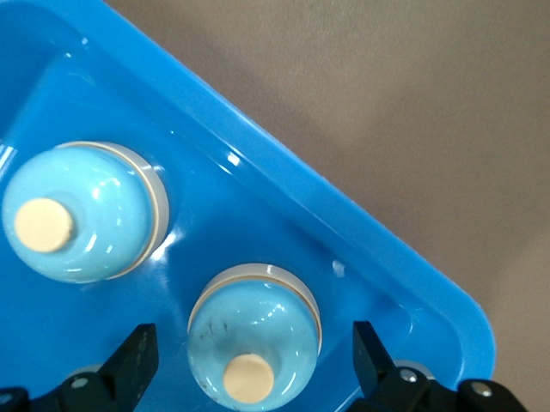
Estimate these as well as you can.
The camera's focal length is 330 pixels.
How far away is the tray located at [84, 77] from the hand's fingertips?
(A) 5.6 inches
(B) 8.3 inches
(C) 12.2 inches
(D) 3.8 inches
(A)
